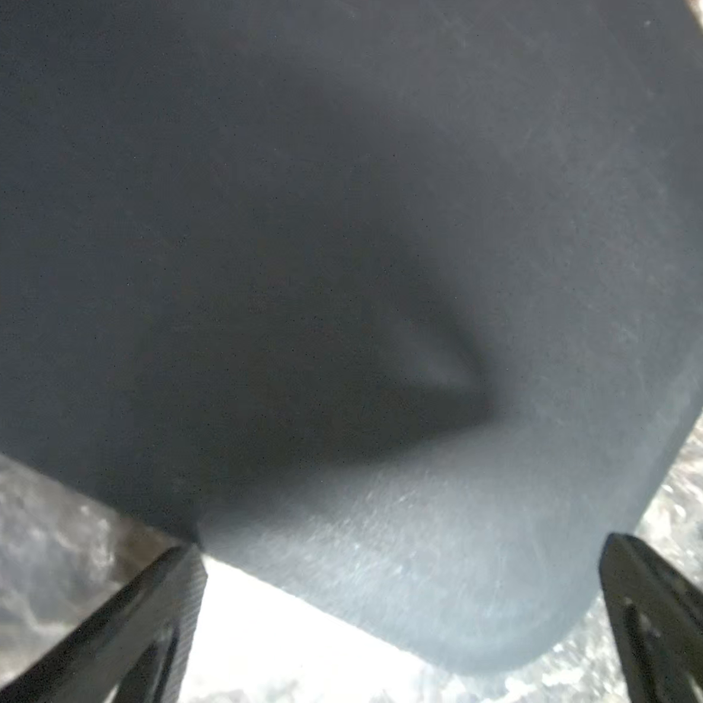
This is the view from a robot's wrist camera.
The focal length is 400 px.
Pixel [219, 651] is zero centimetres above the counter.
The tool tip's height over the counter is two centimetres.
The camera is eleven centimetres above the counter.
